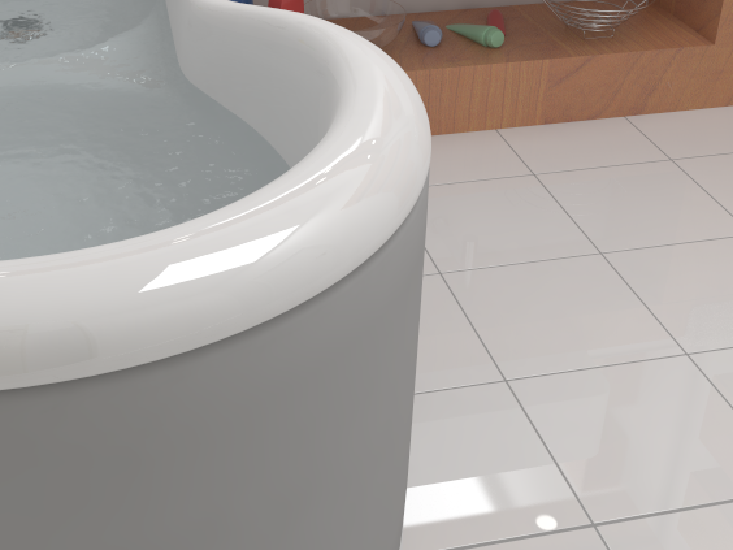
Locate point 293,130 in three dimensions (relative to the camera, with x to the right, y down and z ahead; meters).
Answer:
(-0.10, -0.20, 1.60)

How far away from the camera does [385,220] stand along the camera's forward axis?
1.18 m

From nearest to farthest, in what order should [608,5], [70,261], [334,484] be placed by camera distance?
[70,261] → [334,484] → [608,5]

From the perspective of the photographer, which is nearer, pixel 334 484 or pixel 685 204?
pixel 334 484

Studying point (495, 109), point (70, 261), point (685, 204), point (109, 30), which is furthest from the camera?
point (495, 109)

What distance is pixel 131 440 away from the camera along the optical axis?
41.0 inches

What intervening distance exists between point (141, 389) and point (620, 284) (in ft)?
4.50

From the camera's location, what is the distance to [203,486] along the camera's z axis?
3.66 ft

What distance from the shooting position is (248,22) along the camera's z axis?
1.68 m

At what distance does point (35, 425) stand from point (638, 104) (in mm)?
2128

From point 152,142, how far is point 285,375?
2.20 feet

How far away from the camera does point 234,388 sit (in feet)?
3.53

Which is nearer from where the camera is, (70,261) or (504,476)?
(70,261)

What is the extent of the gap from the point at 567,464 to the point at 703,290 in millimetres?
588

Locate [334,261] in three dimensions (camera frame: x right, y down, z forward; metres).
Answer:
(-0.03, -0.01, 1.11)

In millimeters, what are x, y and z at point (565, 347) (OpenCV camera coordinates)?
(345, 125, 2031)

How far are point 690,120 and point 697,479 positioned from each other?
1286 mm

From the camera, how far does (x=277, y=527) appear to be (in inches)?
47.9

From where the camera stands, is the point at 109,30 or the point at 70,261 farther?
the point at 109,30

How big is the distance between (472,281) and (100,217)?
0.90m

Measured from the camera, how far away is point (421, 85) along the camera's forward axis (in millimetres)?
2623

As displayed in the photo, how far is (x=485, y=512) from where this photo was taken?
1.69 metres

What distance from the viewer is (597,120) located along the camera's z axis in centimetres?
281
